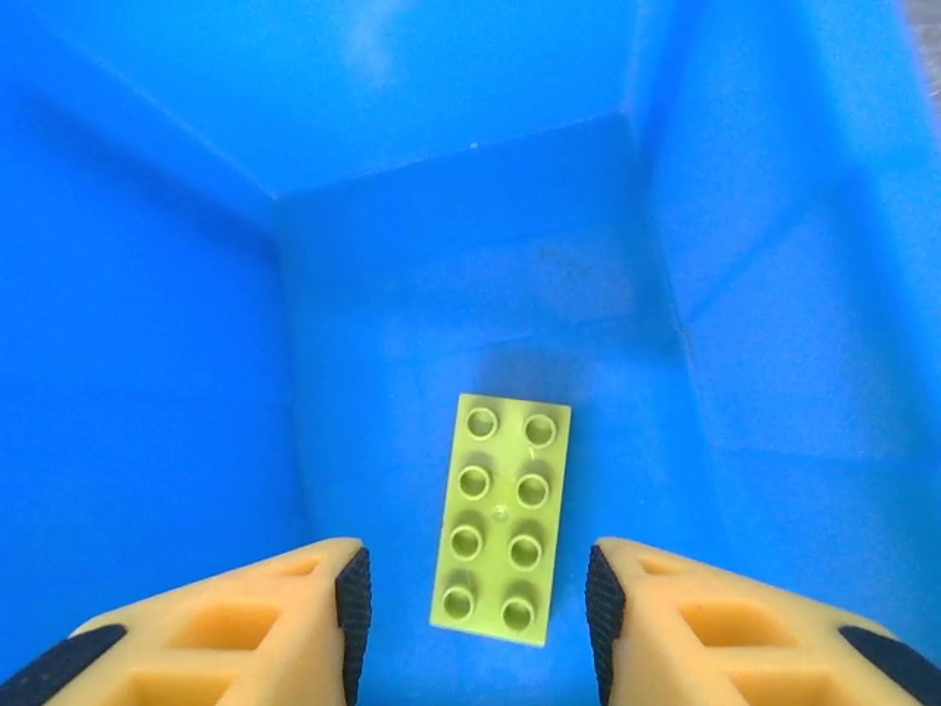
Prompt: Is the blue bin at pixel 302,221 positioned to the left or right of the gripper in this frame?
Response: left

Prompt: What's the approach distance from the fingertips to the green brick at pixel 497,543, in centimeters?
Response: Something like 5.0 cm.

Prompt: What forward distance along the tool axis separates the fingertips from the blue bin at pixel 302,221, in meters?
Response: 0.133 m in the pointing direction.

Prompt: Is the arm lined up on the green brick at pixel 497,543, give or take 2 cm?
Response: no

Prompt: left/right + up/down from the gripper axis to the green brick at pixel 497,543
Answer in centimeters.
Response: The gripper should go 0.5 cm to the right and 4.5 cm down.

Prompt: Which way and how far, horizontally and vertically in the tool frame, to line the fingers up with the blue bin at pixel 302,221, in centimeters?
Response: Aligning the claw with the blue bin at pixel 302,221 in the gripper's frame takes 6.2 cm to the left and 2.4 cm up.

